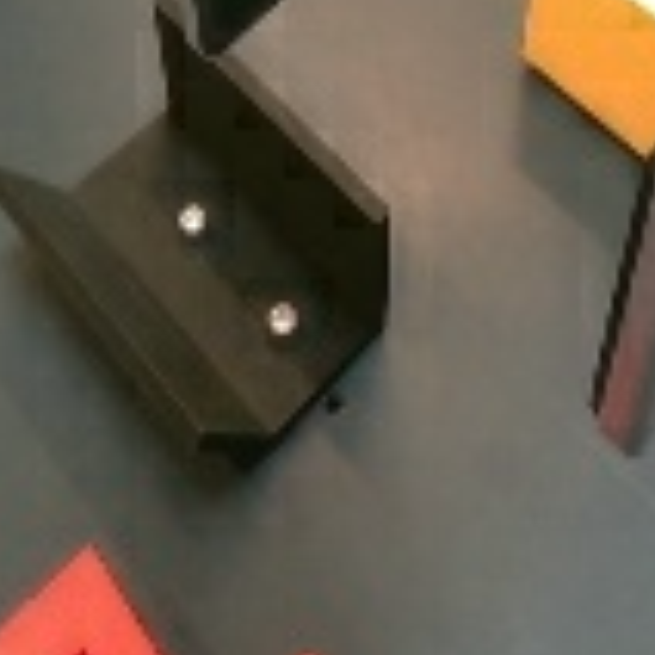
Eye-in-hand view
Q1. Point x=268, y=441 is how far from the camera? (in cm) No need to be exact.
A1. approximately 33 centimetres

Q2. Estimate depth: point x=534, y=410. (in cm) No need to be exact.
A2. approximately 34 centimetres

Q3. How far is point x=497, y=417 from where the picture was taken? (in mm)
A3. approximately 339 millimetres

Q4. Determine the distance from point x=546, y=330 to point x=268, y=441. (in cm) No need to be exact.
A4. approximately 11 centimetres

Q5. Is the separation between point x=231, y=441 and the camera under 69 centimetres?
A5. yep

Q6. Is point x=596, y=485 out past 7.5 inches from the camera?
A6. yep

